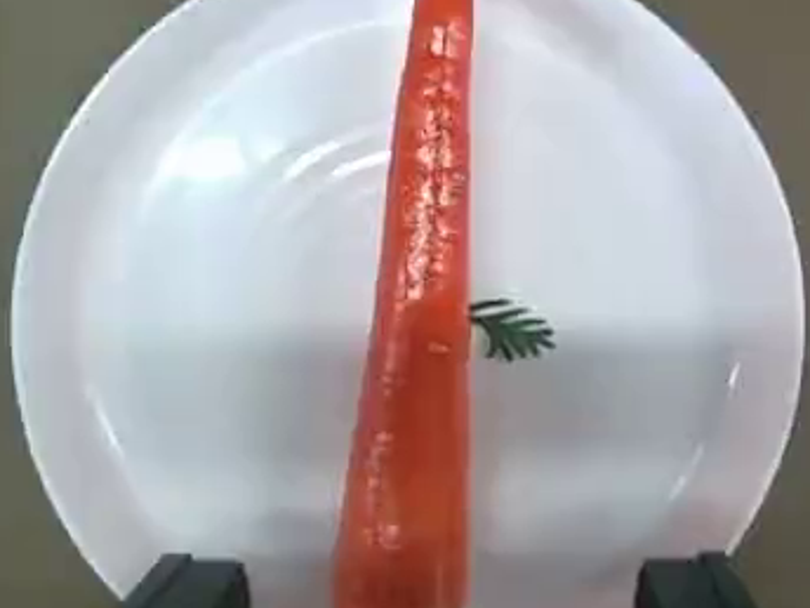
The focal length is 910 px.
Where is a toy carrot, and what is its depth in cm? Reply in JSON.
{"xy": [401, 533], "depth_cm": 19.6}
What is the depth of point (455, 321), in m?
0.201
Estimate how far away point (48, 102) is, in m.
0.218
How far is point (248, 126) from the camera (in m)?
0.217
